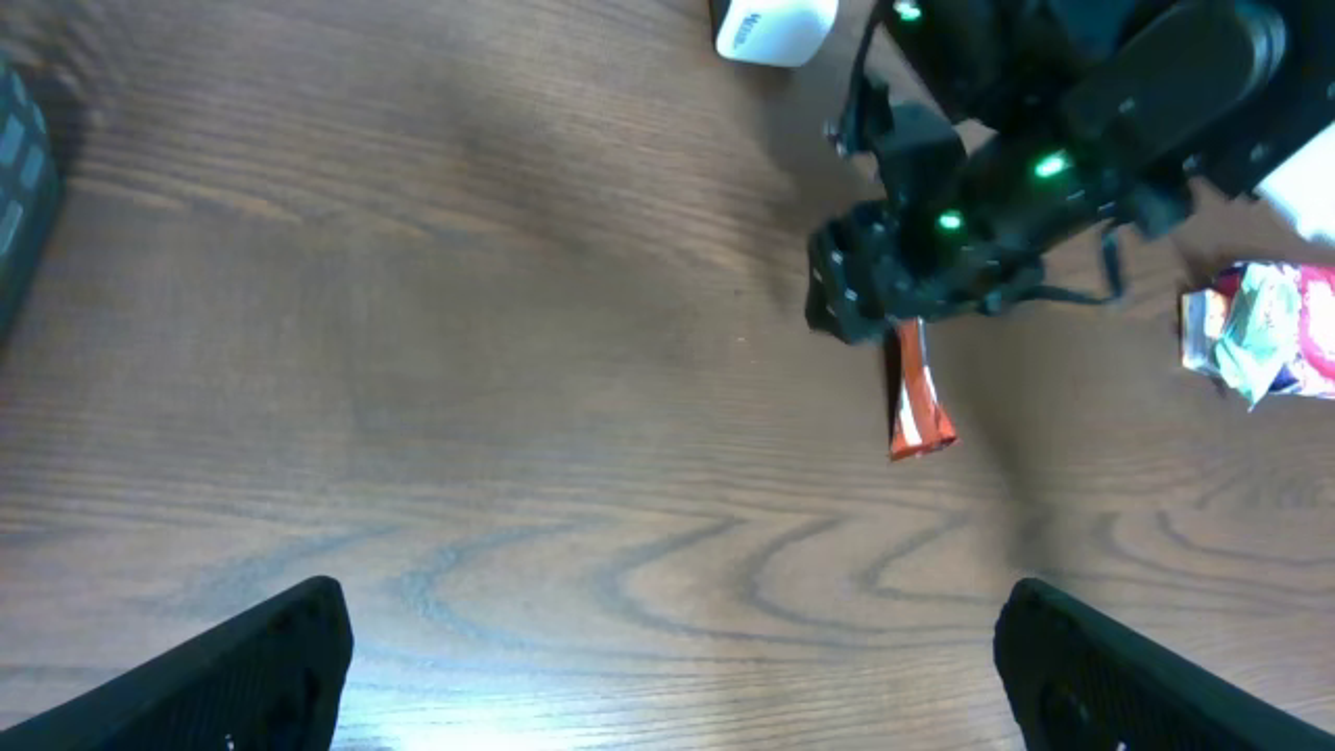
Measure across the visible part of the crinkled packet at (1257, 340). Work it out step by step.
True span ≈ 13.1 cm
Opposite edges: (1257, 263), (1257, 401)
Apparent span = 401 - 263 = 138 px
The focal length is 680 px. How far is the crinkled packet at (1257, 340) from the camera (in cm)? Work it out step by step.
Depth = focal length · true span / apparent span = 680 · 13.1 / 138 = 64.6 cm
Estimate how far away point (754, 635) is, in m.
0.449
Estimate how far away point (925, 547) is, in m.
0.506
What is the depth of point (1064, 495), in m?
0.560
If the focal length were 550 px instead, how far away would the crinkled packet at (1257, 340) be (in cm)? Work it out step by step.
Depth = focal length · true span / apparent span = 550 · 13.1 / 138 = 52.2 cm
